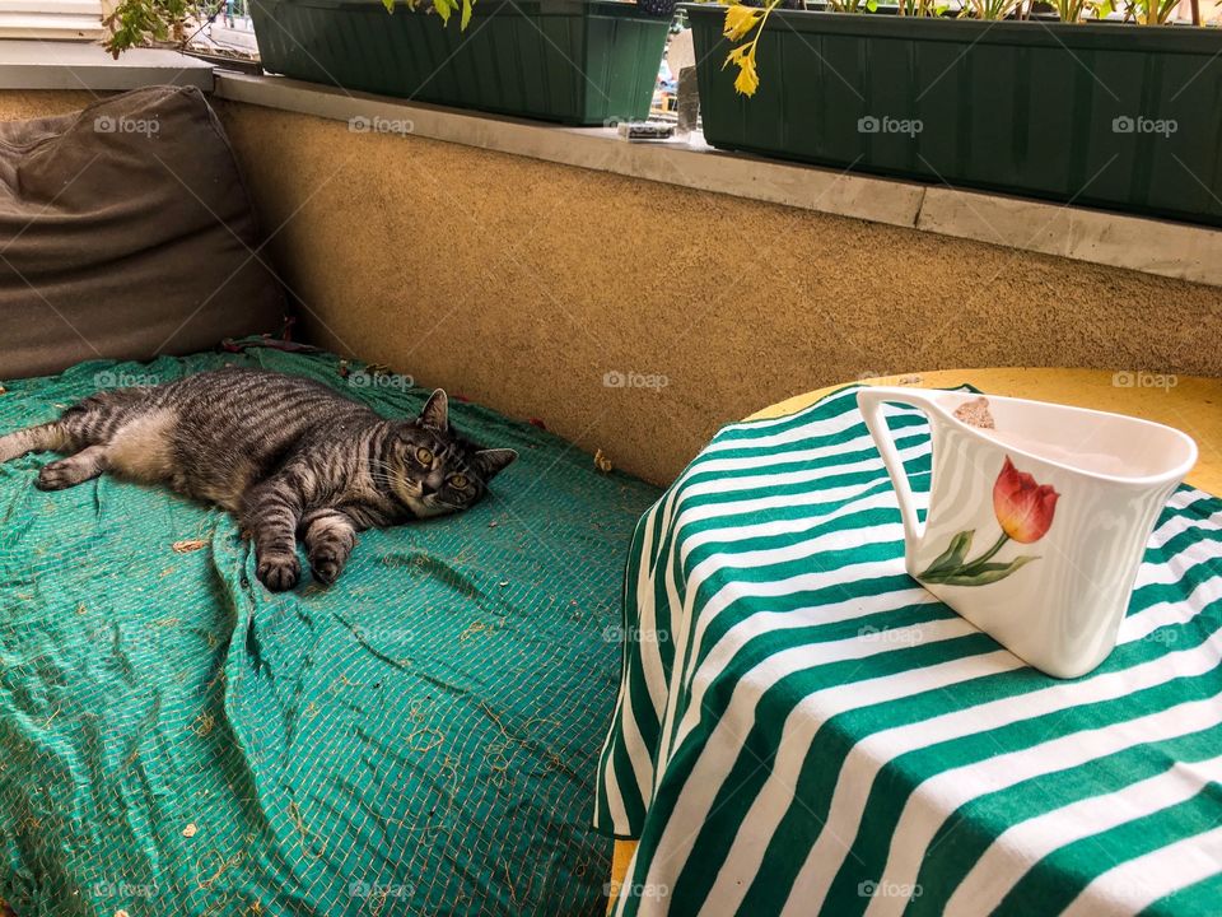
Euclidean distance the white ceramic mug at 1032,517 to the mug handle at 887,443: 8 centimetres
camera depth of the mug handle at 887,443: 54 centimetres
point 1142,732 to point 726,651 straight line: 15 centimetres
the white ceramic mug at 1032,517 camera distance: 47 centimetres
